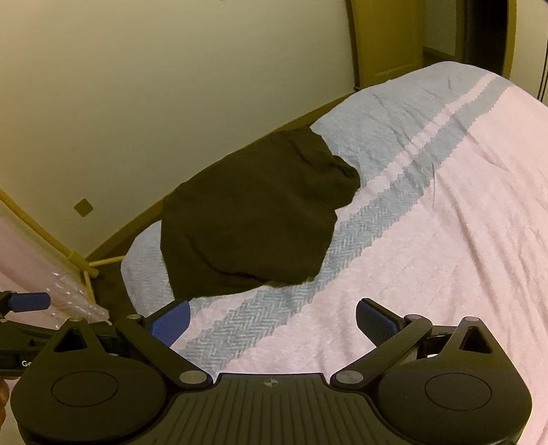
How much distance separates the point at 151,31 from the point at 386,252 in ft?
3.89

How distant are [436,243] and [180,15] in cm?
124.3

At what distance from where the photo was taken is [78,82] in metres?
0.76

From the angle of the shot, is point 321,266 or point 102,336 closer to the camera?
point 102,336

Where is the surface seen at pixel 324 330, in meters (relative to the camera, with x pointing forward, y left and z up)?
(0.372, -0.078, -0.163)

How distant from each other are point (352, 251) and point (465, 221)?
254 millimetres

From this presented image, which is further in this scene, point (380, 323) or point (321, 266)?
point (321, 266)

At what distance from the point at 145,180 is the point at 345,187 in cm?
113.9

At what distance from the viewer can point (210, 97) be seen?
3.925 feet

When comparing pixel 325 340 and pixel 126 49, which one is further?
pixel 126 49

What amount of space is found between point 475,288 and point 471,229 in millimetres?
123

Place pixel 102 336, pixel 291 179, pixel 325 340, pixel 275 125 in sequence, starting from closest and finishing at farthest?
pixel 102 336, pixel 325 340, pixel 291 179, pixel 275 125

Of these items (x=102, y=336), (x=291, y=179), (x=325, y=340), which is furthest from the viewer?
(x=291, y=179)

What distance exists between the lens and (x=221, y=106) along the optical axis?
1.27 meters

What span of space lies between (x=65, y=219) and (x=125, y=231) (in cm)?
38.6

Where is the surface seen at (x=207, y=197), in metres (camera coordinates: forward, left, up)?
(0.510, 0.131, 0.050)

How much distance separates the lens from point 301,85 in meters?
1.43

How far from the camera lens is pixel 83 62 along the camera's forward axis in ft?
2.37

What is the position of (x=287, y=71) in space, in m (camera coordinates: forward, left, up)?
(1.324, -0.079, 0.855)

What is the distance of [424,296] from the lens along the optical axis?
1.216 feet

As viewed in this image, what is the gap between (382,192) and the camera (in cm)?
50.6

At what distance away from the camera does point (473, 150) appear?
51.5cm

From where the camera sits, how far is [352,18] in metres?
1.24
